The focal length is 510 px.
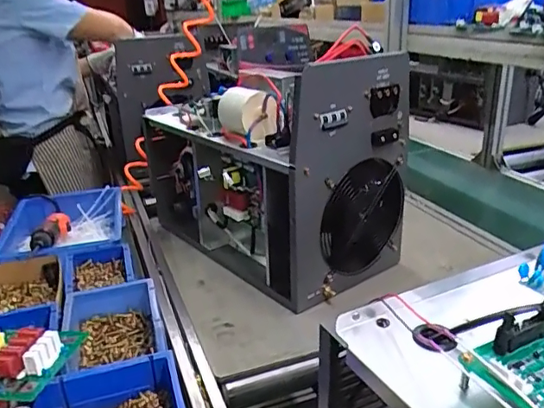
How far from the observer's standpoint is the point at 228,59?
1.482 meters

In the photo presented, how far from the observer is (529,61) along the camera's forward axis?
35.19 inches

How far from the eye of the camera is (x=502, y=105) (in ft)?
4.411

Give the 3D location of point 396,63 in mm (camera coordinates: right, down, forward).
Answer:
(191, -215, 781)

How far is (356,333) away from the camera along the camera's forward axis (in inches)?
14.83

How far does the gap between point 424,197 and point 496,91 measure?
384mm

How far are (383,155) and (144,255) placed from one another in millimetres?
507

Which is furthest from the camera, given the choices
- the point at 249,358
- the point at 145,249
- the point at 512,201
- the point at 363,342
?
the point at 512,201

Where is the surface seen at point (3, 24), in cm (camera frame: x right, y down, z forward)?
(-68.2, -45.6, 129.9)

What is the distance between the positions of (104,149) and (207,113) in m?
0.989

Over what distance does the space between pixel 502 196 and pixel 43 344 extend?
1.161 metres

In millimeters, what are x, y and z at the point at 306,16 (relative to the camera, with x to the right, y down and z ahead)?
(109, -596, 1627)

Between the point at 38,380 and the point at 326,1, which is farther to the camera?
the point at 326,1

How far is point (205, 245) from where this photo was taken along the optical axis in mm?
1033

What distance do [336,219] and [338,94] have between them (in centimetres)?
20.5

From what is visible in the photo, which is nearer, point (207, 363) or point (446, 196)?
point (207, 363)

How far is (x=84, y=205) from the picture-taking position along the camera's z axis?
107.8 cm

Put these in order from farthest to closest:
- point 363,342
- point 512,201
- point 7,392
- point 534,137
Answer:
point 534,137
point 512,201
point 7,392
point 363,342

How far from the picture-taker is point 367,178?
0.821 m

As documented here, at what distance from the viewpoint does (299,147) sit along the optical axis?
2.332 feet

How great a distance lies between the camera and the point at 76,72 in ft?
5.403

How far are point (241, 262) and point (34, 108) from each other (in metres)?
0.745

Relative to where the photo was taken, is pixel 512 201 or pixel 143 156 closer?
pixel 143 156
